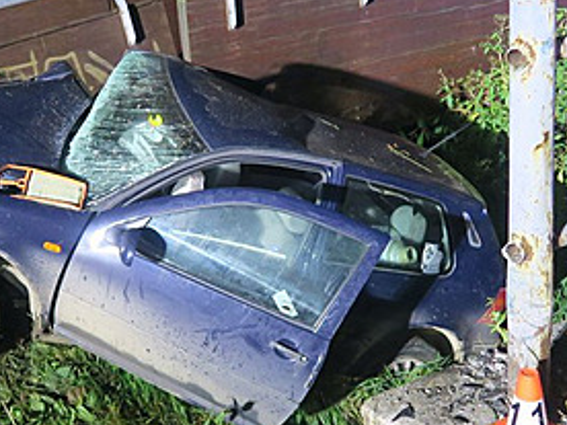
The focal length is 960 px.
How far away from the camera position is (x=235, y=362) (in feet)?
15.3

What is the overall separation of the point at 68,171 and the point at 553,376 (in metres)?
2.68

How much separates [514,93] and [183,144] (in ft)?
7.77

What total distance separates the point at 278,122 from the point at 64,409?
194 centimetres

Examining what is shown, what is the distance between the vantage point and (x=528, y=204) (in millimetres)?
3006

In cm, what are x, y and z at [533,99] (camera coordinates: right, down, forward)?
(73, -33, 288)

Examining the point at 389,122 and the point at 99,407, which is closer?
the point at 99,407

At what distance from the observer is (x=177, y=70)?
5.52 m

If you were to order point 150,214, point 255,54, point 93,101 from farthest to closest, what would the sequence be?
point 255,54, point 93,101, point 150,214

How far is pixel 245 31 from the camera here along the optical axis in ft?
23.2

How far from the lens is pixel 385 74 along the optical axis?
782 cm

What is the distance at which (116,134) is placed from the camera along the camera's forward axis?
202 inches

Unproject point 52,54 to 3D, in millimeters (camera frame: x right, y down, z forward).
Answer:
(-1595, -1090, 6574)

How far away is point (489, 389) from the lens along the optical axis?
3584mm

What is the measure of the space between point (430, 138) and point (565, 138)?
4.60 feet

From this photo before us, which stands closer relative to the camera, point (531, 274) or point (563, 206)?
point (531, 274)

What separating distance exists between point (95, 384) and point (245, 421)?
892 mm

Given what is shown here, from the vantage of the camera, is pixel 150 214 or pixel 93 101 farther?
pixel 93 101

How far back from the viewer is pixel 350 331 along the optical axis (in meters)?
5.02

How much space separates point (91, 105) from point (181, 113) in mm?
732

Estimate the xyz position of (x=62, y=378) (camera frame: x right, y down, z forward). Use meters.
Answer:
(-1.20, 0.90, 5.10)

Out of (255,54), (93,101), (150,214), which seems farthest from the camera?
(255,54)

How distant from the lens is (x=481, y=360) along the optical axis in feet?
12.5
